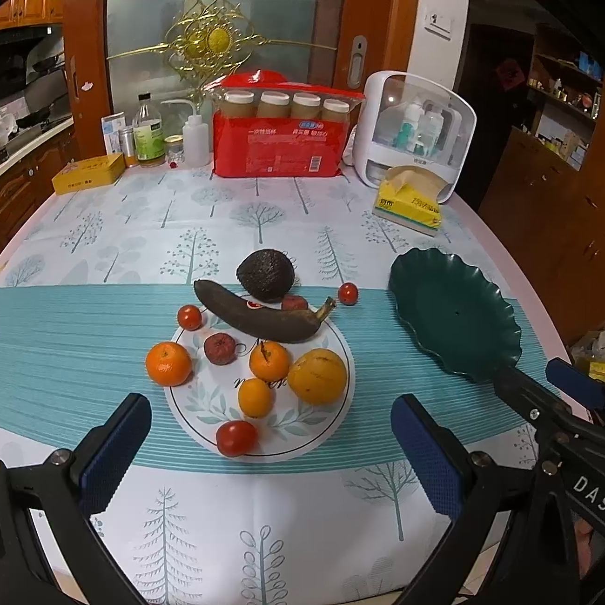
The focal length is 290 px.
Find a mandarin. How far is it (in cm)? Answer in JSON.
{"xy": [168, 363], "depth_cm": 25.1}
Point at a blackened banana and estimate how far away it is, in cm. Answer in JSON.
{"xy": [263, 319], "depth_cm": 29.4}
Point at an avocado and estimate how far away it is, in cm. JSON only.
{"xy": [265, 274], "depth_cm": 31.5}
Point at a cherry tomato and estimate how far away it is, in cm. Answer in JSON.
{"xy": [347, 294], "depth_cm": 34.0}
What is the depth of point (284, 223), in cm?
45.7
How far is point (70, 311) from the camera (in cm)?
31.7
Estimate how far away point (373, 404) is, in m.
0.272
